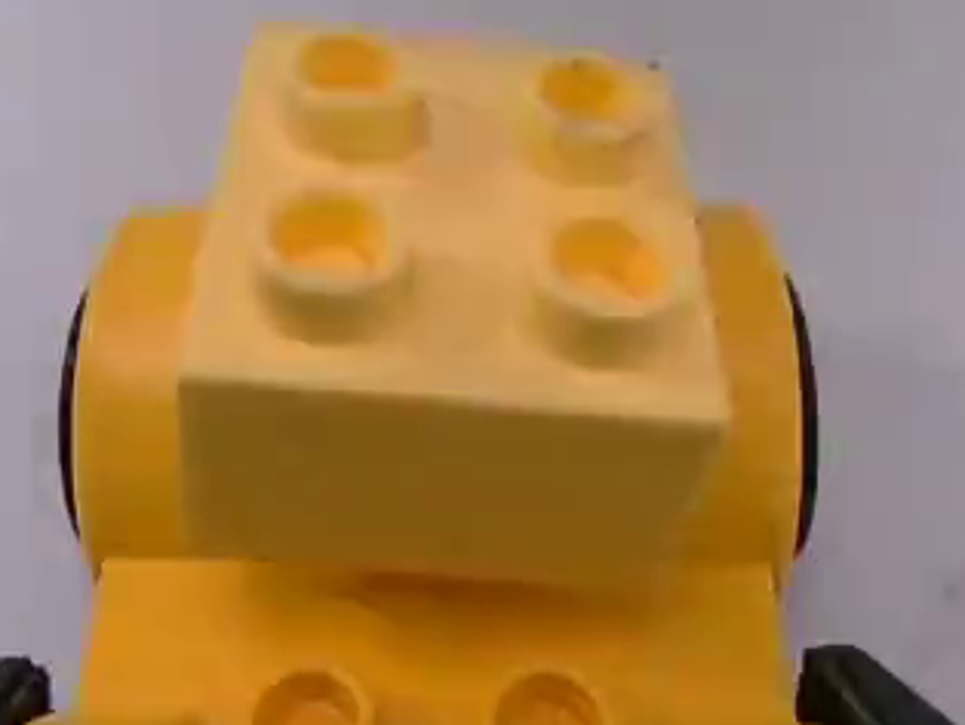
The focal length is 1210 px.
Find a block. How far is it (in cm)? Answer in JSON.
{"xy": [447, 345], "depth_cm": 7.2}
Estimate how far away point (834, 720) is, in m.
0.084
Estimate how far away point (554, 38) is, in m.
0.165
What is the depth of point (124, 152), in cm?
15.6
